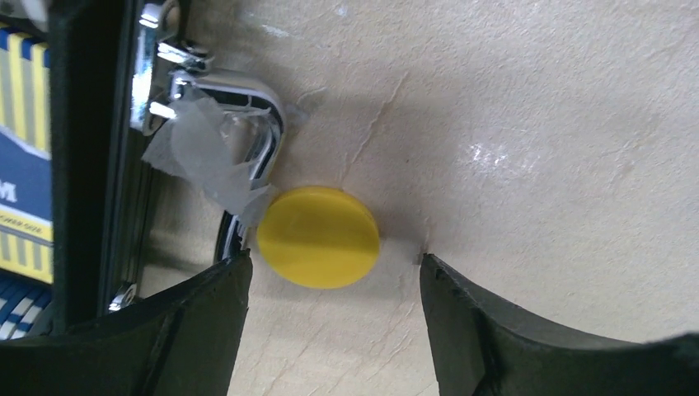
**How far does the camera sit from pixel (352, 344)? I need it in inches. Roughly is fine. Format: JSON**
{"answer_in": 7}

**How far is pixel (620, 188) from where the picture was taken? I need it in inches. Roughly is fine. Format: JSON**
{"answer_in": 5}

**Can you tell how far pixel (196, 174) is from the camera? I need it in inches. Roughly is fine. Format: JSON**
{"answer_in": 4}

